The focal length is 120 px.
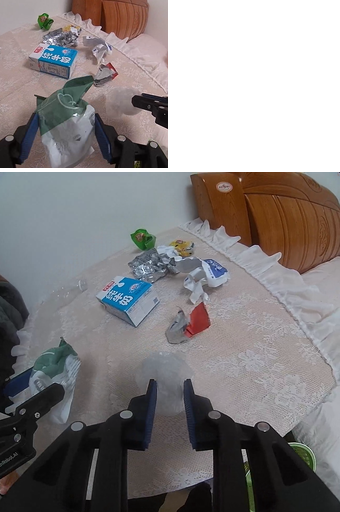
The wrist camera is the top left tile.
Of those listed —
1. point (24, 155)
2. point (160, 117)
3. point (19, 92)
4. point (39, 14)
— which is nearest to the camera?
point (24, 155)

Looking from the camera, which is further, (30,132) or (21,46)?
(21,46)

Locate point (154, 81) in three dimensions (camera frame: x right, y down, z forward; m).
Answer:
(0.237, -0.010, 0.333)

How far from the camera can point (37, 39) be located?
0.35 m

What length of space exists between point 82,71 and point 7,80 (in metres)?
0.19

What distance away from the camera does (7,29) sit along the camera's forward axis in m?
0.35

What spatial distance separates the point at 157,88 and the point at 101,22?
1.563 feet

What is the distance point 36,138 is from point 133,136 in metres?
0.20

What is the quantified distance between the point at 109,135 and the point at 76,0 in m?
0.59

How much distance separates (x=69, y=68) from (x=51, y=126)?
15.8cm

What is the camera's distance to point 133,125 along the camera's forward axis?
0.23 meters

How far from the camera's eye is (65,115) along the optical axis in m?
0.10

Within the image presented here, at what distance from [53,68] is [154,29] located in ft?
6.07

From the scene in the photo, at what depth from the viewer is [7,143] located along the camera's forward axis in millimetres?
58

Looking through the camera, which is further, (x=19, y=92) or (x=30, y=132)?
(x=19, y=92)

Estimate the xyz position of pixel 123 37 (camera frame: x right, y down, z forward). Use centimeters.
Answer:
(34.7, -39.1, 88.7)

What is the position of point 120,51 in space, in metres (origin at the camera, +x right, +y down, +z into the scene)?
(0.132, -0.117, 0.389)

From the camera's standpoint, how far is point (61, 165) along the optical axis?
9.0cm

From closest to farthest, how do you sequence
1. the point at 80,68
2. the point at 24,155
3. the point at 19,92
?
the point at 24,155 < the point at 19,92 < the point at 80,68

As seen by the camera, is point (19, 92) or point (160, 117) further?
point (19, 92)

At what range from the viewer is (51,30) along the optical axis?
40.1cm

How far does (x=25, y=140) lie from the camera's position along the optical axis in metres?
0.07

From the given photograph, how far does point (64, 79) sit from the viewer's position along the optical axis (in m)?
0.27
